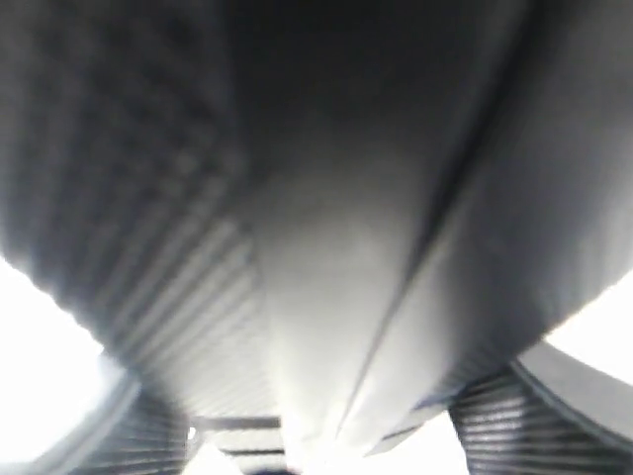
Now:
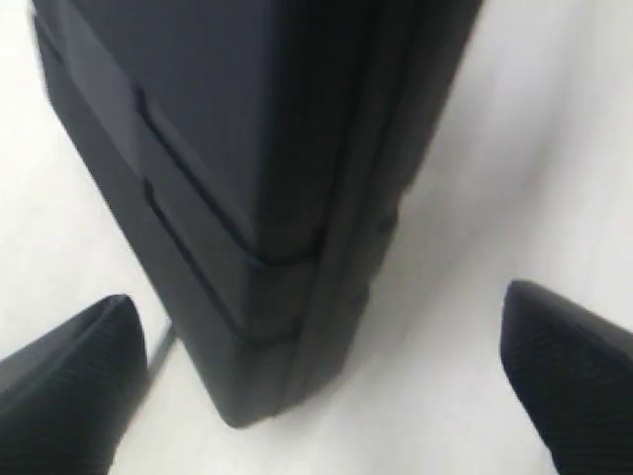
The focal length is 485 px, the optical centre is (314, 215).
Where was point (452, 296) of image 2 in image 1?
out of view
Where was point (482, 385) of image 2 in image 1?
out of view
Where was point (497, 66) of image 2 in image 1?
out of view
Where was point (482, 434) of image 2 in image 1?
out of view
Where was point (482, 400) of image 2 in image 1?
out of view
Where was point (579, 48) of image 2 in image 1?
out of view
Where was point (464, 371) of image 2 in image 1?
out of view
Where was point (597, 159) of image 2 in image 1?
out of view
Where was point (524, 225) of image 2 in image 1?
out of view
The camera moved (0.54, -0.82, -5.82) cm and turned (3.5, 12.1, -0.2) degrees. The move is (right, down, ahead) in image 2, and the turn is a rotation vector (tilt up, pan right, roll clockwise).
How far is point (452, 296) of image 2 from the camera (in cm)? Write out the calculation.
Same point in image 1: out of view, so can't triangulate
Estimated depth: about 21.7 cm
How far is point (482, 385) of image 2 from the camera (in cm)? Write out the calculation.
Same point in image 1: out of view, so can't triangulate
Estimated depth: about 19.9 cm
